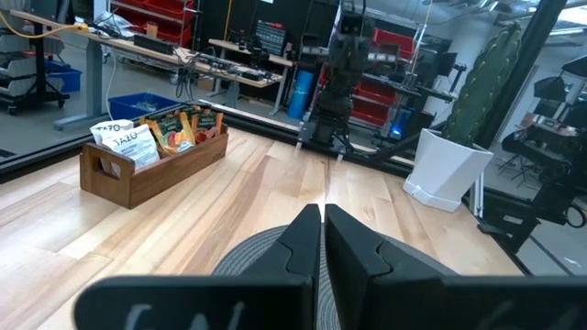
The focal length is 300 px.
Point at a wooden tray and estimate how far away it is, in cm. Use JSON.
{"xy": [129, 189], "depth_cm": 35.7}
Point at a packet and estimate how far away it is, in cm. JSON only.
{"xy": [133, 143], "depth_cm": 39.3}
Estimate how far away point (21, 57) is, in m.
2.349
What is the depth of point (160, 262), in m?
0.303
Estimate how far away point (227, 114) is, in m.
0.815
